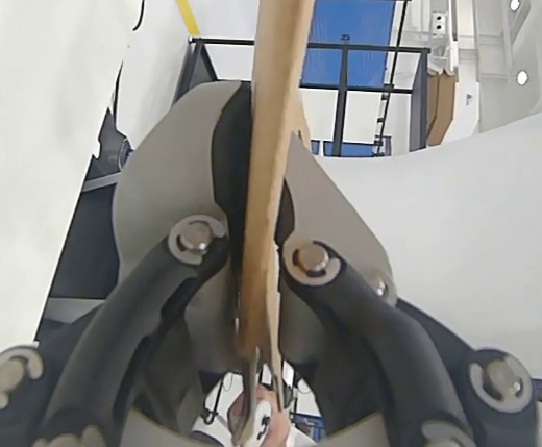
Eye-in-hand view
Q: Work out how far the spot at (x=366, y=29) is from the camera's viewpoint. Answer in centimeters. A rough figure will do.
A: About 377 cm from the camera.
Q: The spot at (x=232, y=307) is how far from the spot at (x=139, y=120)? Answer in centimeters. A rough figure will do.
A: Just about 185 cm.
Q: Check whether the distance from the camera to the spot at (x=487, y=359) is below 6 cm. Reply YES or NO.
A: NO
